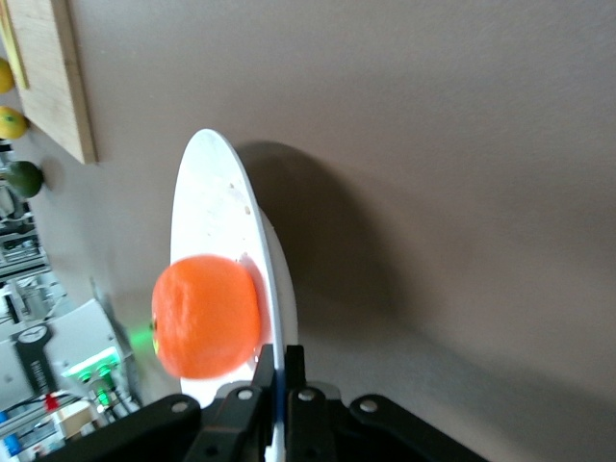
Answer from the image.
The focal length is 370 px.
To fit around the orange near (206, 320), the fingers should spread 5.6 cm.
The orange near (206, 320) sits 18.7 cm from the camera.
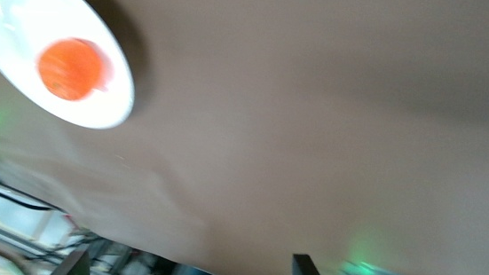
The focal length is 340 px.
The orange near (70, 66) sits 38.3 cm from the camera.
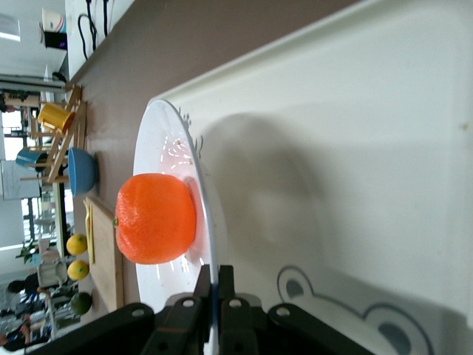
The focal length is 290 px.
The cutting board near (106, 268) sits 66.6 cm from the camera.
